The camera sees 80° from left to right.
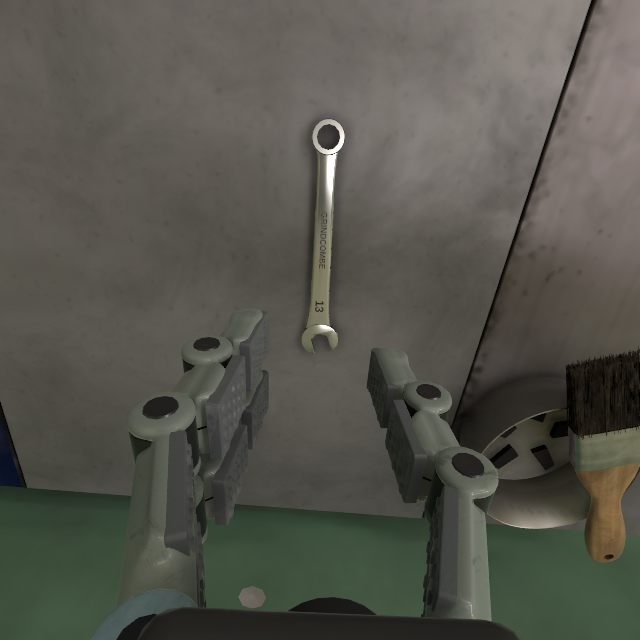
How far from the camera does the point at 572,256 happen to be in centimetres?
28.6

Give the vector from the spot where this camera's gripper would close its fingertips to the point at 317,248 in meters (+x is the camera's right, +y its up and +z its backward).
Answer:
(-0.001, 0.073, -0.133)

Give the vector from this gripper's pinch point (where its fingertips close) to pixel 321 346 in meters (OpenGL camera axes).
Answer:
(0.002, -0.001, -0.176)

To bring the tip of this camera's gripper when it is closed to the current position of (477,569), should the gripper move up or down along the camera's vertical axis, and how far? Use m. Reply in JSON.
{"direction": "down", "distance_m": 0.028}

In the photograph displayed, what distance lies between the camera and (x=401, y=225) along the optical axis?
0.906 feet

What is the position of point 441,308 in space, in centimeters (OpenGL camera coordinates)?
(9.7, 0.9, -30.4)

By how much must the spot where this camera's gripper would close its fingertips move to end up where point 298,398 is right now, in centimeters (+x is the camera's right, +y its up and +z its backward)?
(-1.9, -4.9, -19.9)

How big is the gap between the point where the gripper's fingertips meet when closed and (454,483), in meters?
0.065

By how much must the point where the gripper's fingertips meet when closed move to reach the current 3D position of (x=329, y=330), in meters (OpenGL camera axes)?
(0.008, 0.013, -0.162)

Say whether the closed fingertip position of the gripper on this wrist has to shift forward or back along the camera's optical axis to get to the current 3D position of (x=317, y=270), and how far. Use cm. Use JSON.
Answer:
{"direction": "forward", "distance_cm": 14.1}

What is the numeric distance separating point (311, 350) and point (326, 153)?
14.9 centimetres

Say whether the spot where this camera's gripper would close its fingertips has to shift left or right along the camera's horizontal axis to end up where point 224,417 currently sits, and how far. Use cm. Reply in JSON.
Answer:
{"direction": "left", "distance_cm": 2.4}

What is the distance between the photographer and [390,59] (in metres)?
0.233

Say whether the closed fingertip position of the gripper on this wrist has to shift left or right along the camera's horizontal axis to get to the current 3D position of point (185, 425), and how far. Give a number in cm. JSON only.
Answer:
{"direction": "left", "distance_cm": 3.0}

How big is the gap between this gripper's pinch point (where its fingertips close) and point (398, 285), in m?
0.171

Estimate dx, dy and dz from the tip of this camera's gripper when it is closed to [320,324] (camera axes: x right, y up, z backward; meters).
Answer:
(0.001, 0.017, -0.160)

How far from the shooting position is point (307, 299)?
0.302 m

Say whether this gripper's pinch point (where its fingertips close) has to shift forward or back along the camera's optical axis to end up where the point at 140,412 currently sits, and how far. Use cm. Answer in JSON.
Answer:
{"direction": "back", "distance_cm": 5.8}
